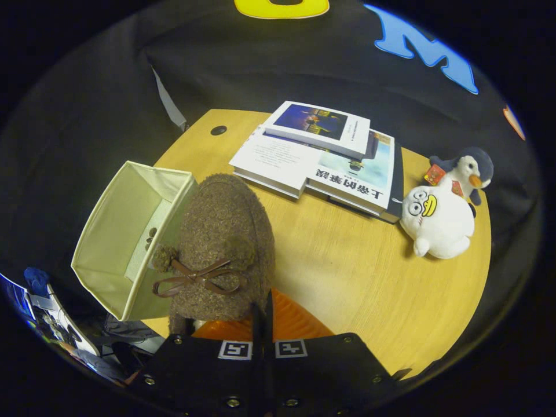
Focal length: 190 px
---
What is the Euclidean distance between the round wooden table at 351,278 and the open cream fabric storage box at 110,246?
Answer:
50.6 centimetres
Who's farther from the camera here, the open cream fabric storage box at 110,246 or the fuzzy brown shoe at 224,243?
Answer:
the open cream fabric storage box
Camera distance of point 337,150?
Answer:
37.5 centimetres
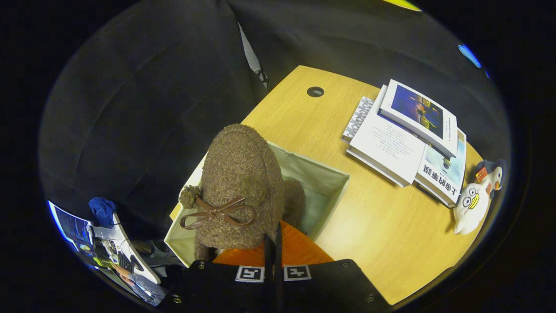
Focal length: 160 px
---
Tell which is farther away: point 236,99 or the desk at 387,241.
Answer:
point 236,99
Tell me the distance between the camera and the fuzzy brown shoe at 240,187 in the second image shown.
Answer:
10.8 centimetres
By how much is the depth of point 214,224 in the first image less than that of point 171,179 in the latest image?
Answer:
69.5 centimetres
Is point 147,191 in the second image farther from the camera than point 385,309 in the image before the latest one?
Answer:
yes
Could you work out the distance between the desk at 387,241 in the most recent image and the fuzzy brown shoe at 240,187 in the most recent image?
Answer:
36.8 centimetres
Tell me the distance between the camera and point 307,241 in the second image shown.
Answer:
10.0 centimetres
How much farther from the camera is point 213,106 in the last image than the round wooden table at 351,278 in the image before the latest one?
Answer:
46.3 centimetres
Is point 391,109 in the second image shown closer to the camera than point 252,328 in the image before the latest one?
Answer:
no
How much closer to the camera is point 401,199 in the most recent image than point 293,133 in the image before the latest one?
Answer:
10.1 centimetres
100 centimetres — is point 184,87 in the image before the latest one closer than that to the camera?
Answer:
yes
